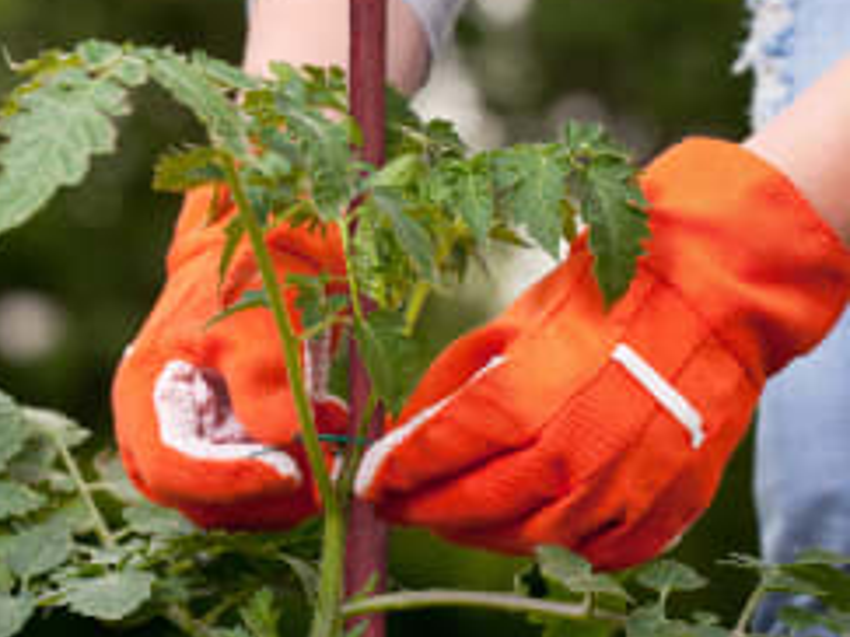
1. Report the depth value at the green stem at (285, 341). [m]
About 1.011 metres.
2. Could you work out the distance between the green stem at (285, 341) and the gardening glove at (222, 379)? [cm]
About 15.1 centimetres.
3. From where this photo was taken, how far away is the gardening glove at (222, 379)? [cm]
About 115.8 centimetres.
